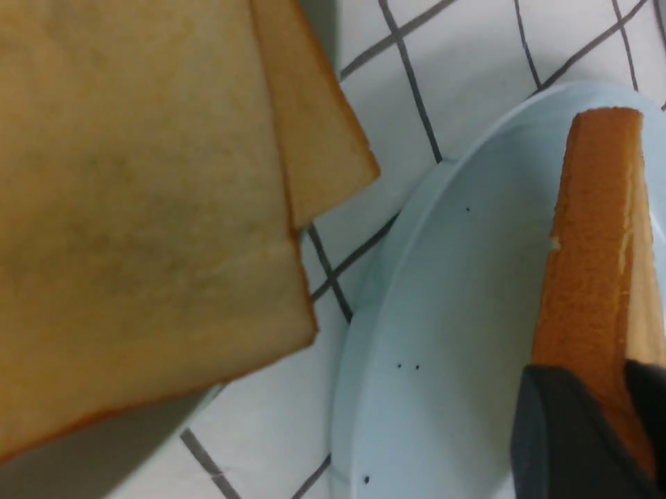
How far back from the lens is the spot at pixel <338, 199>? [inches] I'd say 4.0in.
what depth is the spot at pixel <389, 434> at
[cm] Maybe 16.6cm.
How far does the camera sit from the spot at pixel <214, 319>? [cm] 8.5cm, roughly.
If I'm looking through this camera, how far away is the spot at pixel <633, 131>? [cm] 15.8cm, roughly.
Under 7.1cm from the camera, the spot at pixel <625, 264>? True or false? false
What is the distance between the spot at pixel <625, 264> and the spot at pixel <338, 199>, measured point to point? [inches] I get 2.9in.
